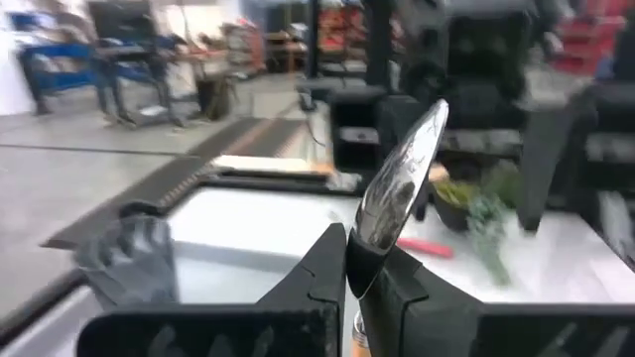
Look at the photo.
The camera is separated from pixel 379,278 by 7.4 centimeters.
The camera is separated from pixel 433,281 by 6.6 centimeters.
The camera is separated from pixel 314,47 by 97.8 centimeters.
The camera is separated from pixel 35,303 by 39.9 centimeters.
